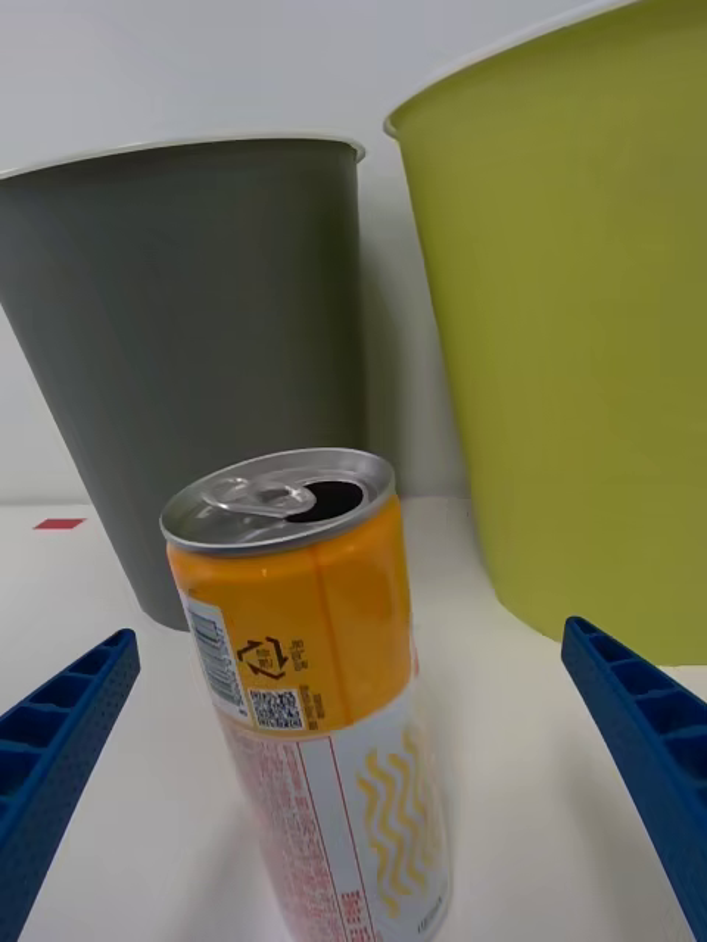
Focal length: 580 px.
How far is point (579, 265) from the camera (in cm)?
18.2
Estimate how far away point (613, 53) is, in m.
0.15
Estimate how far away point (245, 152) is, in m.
0.22
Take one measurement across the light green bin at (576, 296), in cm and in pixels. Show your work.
Actual size ≈ 23.0 cm
Edge pixels: (546, 34), (546, 635)
Apparent size = 635 - 34 = 601 px
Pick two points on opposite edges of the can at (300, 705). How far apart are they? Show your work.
Actual size ≈ 4.8 cm
Edge pixels: (219, 718), (421, 686)
Apparent size = √((421 - 219)² + (718 - 686)²) = 205 px
